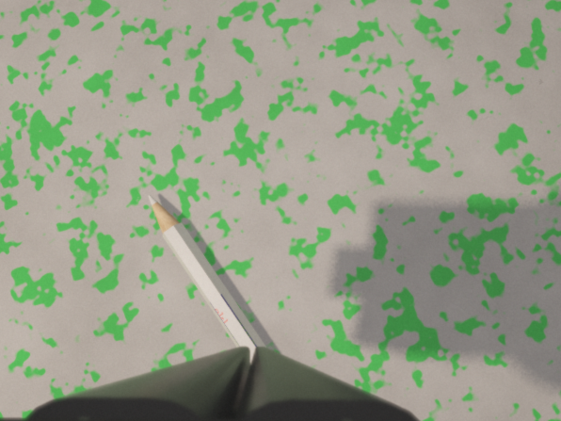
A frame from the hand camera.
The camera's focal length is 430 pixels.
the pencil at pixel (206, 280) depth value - 18.7 centimeters.
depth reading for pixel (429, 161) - 19.1 centimeters.
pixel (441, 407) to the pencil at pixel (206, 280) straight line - 11.5 centimeters.
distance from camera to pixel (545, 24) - 19.1 centimeters.
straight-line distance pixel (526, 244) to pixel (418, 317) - 5.7 centimeters.
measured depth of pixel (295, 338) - 19.1 centimeters.
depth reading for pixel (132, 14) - 21.0 centimeters.
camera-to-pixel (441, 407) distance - 18.3 centimeters.
